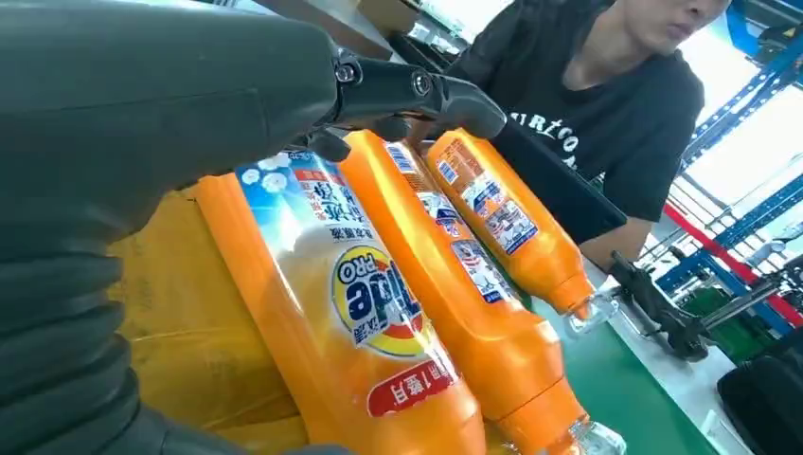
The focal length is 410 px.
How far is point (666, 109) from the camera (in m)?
0.687
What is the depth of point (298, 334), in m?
0.175
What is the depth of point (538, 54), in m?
0.741
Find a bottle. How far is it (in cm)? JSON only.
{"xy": [372, 378], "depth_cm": 16.4}
